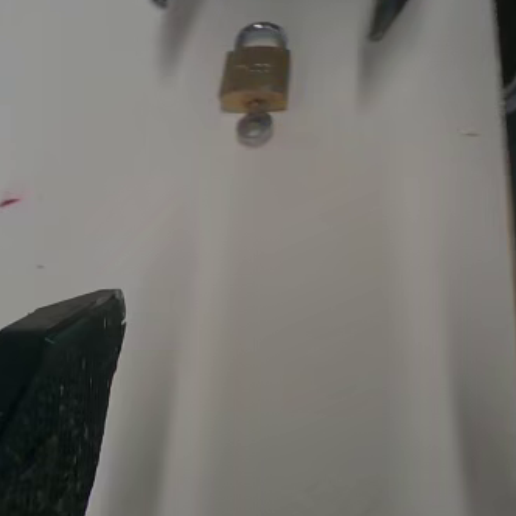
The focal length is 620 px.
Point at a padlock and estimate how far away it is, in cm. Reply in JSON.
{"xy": [257, 70], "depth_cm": 19.8}
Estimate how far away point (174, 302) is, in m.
0.176
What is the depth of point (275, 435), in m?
0.155
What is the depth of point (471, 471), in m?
0.147
